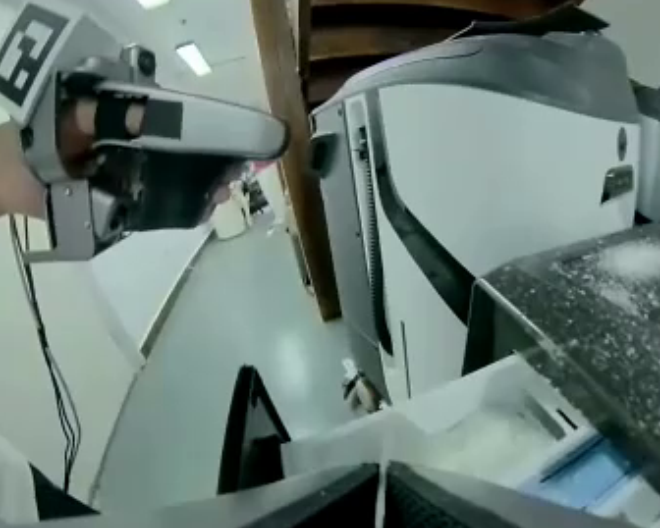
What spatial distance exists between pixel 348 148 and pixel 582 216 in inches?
16.81

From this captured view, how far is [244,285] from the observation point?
8.023 feet

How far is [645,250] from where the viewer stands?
15.8 centimetres

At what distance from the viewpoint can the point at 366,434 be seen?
146 millimetres

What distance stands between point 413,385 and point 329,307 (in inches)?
42.07

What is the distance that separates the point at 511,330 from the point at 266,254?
2.998m

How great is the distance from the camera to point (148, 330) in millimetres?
1937

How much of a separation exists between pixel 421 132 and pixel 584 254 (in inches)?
11.86

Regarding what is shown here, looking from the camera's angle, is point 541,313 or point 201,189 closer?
point 541,313

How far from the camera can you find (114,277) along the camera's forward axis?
1.806m

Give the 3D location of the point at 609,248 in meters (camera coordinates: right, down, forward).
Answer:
(0.213, -0.022, 0.171)

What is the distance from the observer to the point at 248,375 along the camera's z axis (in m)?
0.157

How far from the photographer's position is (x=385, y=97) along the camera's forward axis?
43.8 centimetres

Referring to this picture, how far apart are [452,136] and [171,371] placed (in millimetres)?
1796

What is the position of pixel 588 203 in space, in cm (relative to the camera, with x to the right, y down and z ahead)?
(35.5, -10.2, 32.7)

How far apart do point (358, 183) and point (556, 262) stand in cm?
45.7

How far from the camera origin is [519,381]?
0.144 metres

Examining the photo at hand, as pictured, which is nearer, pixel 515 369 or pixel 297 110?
pixel 515 369

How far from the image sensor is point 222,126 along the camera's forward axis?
0.519 feet

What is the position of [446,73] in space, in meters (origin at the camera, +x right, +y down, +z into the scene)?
(0.140, -0.253, 0.344)

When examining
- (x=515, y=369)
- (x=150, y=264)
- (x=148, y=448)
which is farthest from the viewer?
(x=150, y=264)

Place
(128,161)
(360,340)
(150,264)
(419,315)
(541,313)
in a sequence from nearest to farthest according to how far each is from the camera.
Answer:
(541,313) < (128,161) < (419,315) < (360,340) < (150,264)

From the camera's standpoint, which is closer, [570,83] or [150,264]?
[570,83]
